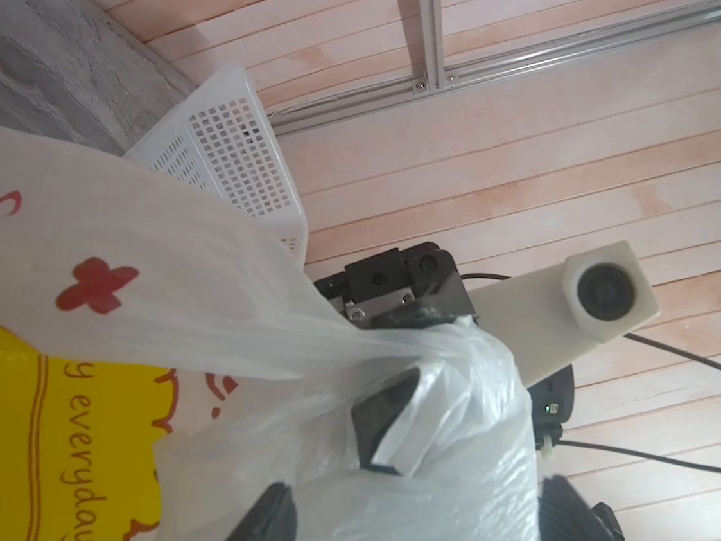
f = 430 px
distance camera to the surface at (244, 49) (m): 0.654
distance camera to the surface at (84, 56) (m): 0.470
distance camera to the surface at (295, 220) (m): 0.692
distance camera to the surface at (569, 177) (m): 0.763
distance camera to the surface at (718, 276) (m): 0.706
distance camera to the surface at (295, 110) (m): 0.832
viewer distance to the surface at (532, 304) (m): 0.175
